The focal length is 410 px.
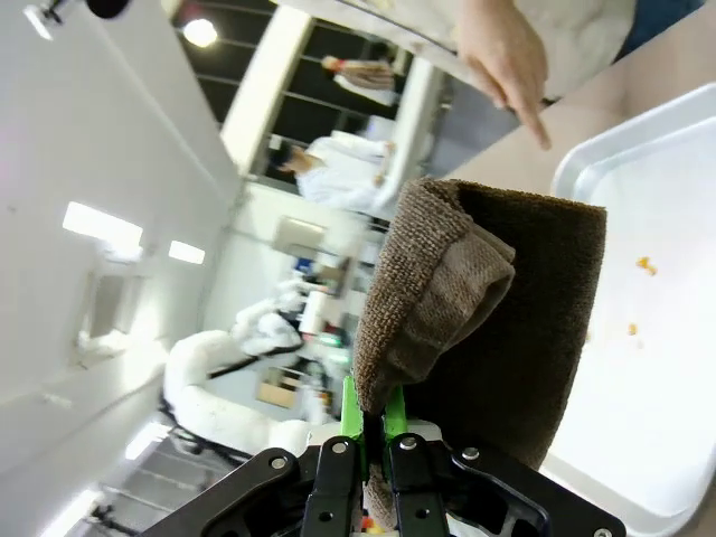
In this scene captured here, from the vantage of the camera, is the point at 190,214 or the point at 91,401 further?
the point at 190,214

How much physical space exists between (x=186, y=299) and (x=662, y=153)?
5239 millimetres

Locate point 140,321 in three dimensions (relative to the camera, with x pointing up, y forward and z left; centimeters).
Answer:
(-43.9, 359.7, 212.3)

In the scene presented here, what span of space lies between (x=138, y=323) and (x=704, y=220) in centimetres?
411.7

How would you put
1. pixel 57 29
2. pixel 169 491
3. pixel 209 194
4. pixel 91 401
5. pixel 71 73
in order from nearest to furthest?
pixel 57 29 → pixel 71 73 → pixel 91 401 → pixel 169 491 → pixel 209 194

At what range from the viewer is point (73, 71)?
162.5 cm

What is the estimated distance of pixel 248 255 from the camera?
5.951 metres

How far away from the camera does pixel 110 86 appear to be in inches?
80.68

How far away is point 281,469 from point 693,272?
0.330 m

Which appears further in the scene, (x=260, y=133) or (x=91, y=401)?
(x=260, y=133)

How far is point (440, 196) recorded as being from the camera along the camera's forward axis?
11.0 cm

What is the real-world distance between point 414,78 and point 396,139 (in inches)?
18.44

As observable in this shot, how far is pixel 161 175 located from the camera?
129.63 inches

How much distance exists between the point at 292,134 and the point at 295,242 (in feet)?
5.792

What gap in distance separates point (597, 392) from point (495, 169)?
51.7cm

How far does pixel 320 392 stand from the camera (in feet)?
8.862

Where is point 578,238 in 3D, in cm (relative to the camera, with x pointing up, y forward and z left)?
(1.3, 12.5, -7.5)

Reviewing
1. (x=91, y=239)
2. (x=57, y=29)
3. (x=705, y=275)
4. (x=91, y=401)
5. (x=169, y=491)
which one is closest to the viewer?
(x=705, y=275)

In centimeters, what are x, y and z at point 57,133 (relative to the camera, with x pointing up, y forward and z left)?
(78.1, 170.6, 164.1)

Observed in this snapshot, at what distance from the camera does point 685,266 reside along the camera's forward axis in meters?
0.259

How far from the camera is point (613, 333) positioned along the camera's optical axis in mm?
331

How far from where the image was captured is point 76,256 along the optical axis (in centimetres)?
226.2

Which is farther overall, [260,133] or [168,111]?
[260,133]
